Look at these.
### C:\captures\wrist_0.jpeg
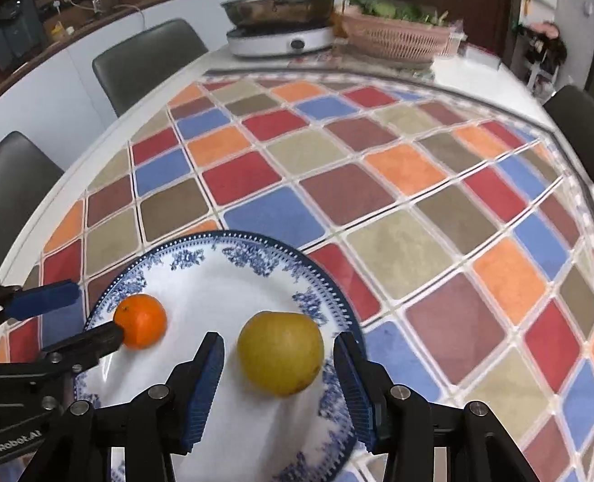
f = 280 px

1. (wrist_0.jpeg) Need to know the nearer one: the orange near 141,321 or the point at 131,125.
the orange near 141,321
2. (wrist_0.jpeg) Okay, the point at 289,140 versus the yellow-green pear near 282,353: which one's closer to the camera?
the yellow-green pear near 282,353
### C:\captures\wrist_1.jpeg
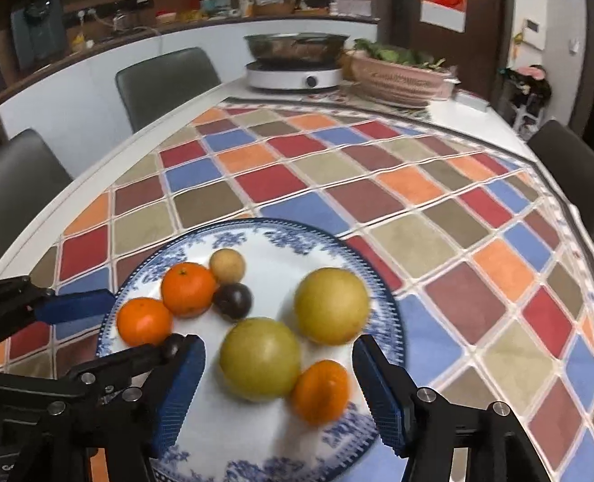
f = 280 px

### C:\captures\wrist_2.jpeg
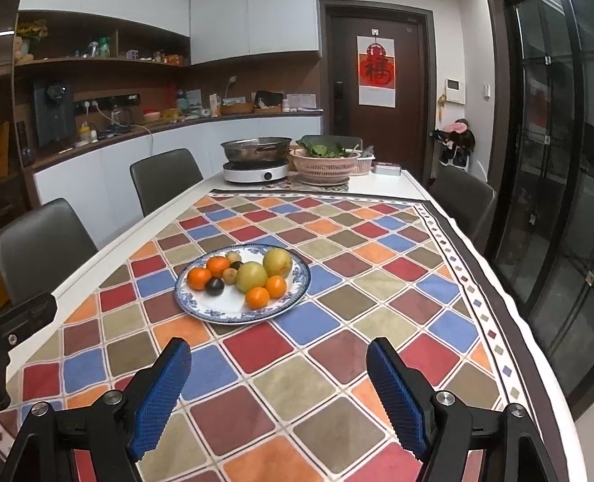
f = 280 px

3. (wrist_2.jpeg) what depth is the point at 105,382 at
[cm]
about 24.8 centimeters
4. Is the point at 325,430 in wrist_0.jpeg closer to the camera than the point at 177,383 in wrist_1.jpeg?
no
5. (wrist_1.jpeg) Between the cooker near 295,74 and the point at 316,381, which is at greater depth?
the cooker near 295,74
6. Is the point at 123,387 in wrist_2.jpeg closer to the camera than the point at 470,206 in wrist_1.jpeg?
yes
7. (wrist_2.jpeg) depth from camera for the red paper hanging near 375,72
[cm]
about 207.6 centimeters
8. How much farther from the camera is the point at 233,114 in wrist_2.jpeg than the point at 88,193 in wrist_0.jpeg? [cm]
176.9 centimeters
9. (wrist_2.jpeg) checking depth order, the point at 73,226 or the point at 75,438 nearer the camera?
the point at 75,438
